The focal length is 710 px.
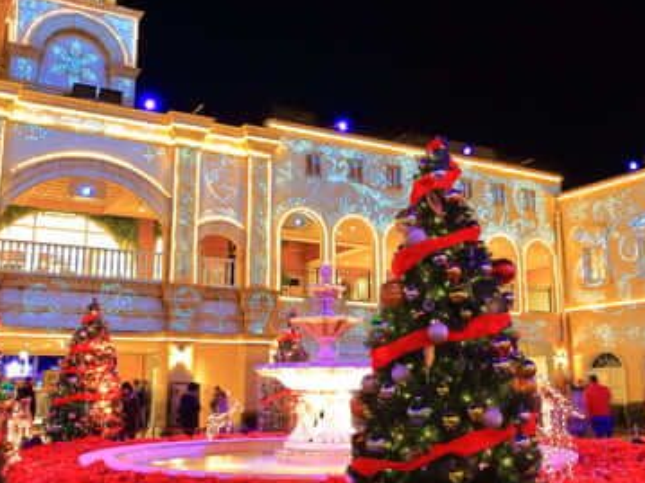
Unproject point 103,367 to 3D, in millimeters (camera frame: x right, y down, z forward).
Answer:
(-3729, 2141, 12193)

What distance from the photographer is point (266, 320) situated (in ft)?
63.0

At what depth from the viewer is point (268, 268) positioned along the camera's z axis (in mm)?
19628

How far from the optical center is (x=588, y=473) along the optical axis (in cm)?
759

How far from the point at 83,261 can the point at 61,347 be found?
2.23m

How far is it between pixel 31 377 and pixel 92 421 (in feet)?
26.5

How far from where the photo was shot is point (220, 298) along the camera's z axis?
18984 millimetres

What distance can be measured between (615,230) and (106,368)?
679 inches

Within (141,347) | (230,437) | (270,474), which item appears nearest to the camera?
(270,474)

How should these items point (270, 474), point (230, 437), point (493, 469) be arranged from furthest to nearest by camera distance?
point (230, 437)
point (270, 474)
point (493, 469)

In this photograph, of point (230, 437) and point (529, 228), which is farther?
point (529, 228)

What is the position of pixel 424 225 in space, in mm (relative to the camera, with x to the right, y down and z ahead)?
(670, -106, 4633)

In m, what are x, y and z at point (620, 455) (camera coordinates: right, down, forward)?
(3.84, 2.75, 9.11)

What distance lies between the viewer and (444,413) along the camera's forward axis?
164 inches

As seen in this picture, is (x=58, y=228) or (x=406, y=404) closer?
(x=406, y=404)

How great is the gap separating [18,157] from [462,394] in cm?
1616

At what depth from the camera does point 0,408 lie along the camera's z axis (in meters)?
5.71

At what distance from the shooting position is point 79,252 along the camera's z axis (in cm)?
1823

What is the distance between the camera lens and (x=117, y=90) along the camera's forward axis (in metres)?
21.1

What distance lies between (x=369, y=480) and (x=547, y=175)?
22.6 m

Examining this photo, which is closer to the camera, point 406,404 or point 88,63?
point 406,404

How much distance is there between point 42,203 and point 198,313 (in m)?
6.48

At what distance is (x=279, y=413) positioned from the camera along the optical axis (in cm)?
1764
